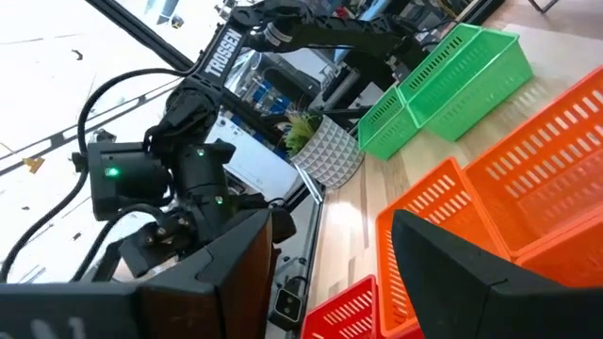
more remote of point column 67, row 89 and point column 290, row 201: point column 67, row 89
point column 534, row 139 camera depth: 27 centimeters
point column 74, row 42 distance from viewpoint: 313 centimeters
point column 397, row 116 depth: 55 centimeters
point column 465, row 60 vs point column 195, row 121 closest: point column 195, row 121
